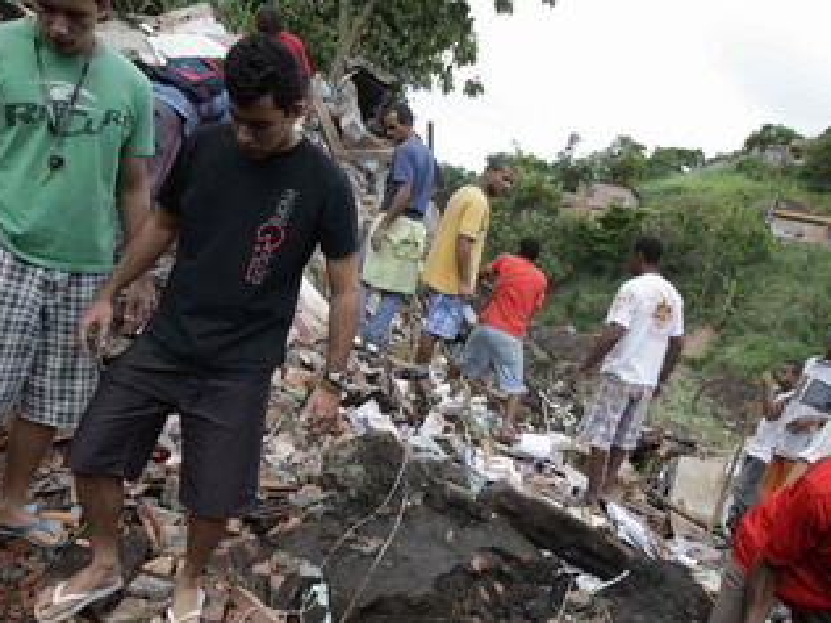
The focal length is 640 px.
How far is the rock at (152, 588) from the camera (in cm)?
262.9
